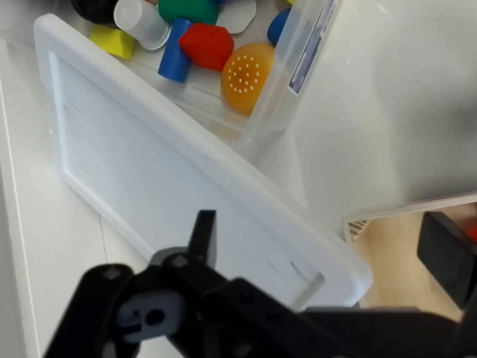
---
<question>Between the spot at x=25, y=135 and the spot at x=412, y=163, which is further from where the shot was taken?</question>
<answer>spot at x=25, y=135</answer>
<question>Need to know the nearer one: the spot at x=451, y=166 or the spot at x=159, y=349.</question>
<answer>spot at x=451, y=166</answer>
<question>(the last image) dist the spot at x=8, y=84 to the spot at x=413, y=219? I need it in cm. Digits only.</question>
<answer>47.9</answer>
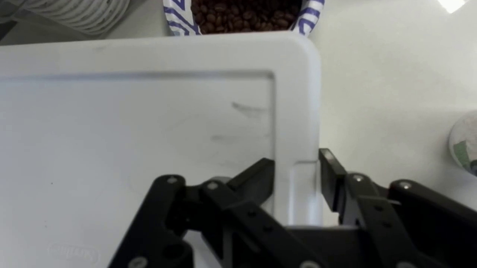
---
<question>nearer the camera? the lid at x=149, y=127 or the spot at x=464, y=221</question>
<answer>spot at x=464, y=221</answer>
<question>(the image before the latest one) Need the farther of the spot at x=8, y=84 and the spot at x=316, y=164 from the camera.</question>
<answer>spot at x=8, y=84</answer>
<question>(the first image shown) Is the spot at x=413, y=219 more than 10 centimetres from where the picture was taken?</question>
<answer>Yes.</answer>
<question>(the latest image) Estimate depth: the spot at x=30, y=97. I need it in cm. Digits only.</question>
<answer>19.4</answer>
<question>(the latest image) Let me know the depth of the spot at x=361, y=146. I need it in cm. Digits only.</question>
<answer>25.9</answer>
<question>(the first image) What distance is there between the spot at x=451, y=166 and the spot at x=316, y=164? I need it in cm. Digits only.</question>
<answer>11.4</answer>
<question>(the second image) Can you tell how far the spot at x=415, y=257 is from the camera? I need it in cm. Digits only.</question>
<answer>7.3</answer>
